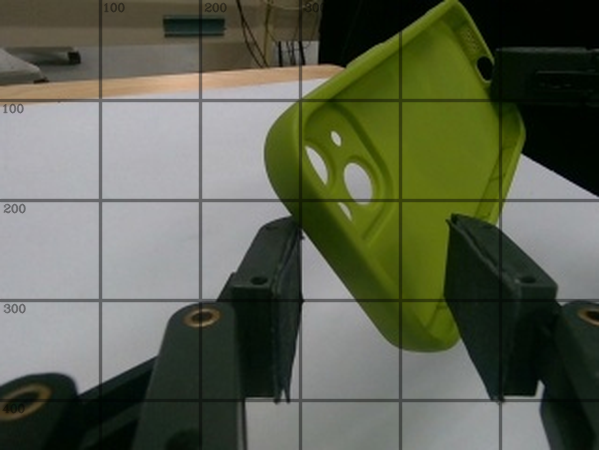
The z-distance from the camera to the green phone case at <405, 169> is 16.2 centimeters.
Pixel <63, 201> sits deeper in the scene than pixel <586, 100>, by 11.3 centimeters.
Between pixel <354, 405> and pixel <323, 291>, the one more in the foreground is pixel <354, 405>.
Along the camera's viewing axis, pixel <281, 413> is 18.6 centimeters out.
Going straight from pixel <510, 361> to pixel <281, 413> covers 13.9 centimeters.
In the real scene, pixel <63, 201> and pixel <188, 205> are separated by 7.9 centimeters, point to point.
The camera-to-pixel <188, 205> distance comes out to 29.3 centimeters.
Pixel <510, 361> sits 7.1 centimeters from the camera.
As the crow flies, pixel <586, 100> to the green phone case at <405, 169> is 9.0 centimeters.
